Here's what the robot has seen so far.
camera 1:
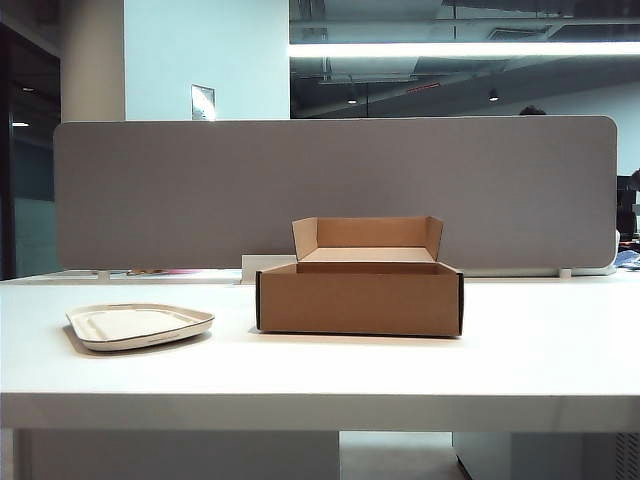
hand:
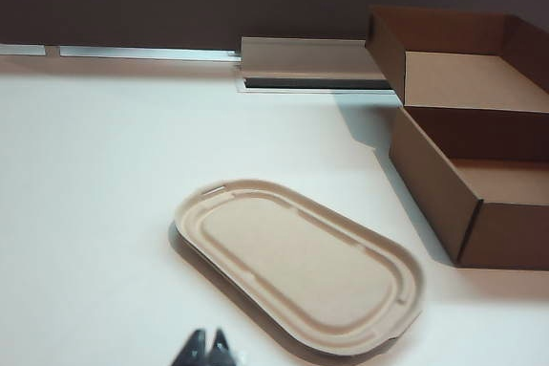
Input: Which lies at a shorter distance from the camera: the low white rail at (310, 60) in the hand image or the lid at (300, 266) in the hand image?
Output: The lid is in front.
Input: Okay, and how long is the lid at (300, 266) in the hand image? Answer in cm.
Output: I make the lid at (300, 266) in the hand image about 19.6 centimetres.
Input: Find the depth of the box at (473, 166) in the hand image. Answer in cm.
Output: The camera is 48.6 centimetres from the box at (473, 166) in the hand image.
